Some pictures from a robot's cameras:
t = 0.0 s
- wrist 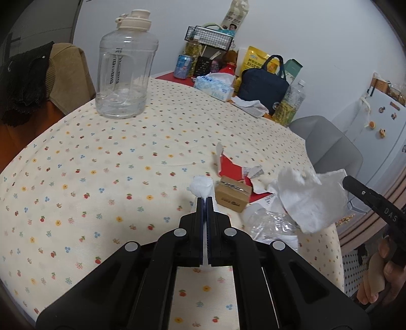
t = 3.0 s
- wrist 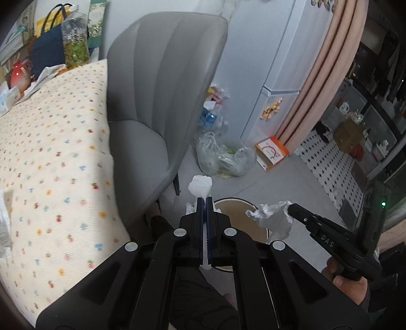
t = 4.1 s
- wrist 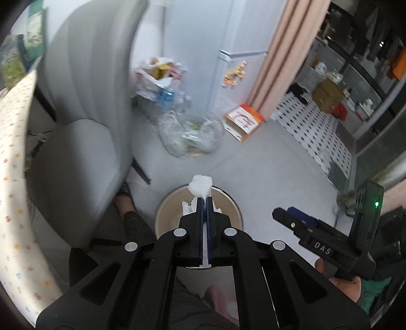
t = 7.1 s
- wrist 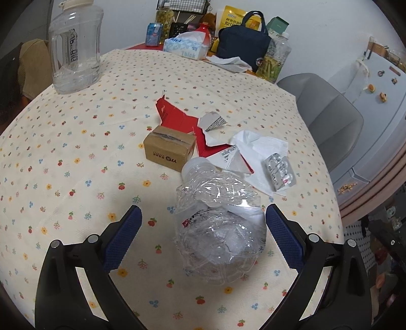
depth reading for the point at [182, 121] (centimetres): 20.7
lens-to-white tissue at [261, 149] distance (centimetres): 20.7
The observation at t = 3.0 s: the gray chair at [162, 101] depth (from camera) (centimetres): 49.1
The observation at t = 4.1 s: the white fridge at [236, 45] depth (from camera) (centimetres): 56.1
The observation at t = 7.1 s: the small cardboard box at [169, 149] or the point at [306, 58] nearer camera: small cardboard box at [169, 149]
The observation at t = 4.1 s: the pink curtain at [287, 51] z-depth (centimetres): 68.6
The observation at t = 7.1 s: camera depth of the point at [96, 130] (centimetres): 16.7
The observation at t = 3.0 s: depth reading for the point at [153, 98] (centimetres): 51.9
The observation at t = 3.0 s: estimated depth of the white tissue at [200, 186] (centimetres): 13.6
